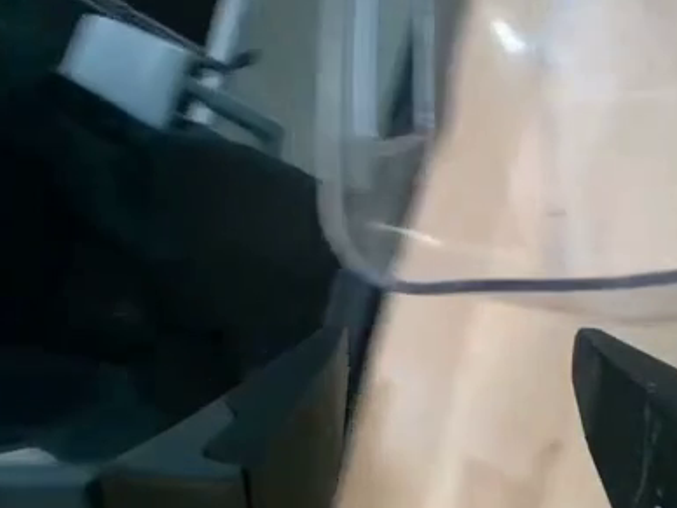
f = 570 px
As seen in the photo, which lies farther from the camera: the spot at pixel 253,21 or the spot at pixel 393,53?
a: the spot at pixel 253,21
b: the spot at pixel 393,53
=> a: the spot at pixel 253,21
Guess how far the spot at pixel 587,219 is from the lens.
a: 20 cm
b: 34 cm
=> a: 20 cm
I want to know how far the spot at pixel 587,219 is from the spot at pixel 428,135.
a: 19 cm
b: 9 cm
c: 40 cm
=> b: 9 cm
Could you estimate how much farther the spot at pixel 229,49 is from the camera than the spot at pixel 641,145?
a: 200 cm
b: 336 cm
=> a: 200 cm
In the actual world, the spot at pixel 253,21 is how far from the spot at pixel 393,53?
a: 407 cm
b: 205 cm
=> b: 205 cm
